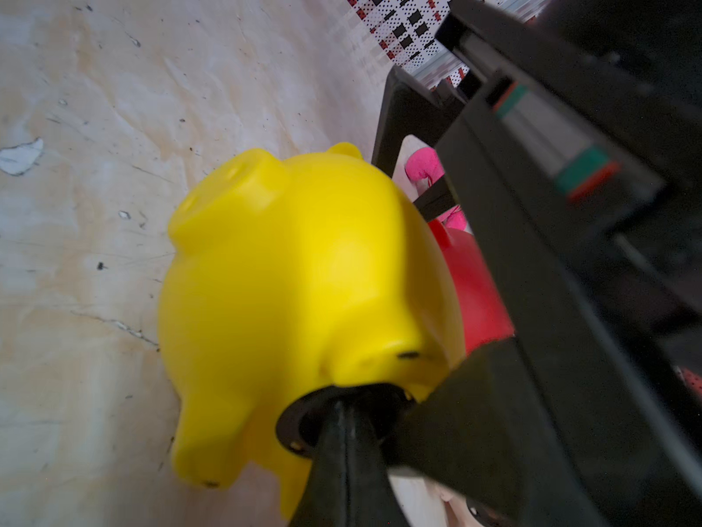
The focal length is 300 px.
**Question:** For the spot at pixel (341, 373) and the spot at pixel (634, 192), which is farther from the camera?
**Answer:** the spot at pixel (341, 373)

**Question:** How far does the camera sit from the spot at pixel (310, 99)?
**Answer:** approximately 10.6 inches

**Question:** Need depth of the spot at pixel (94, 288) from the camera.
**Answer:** approximately 4.0 inches

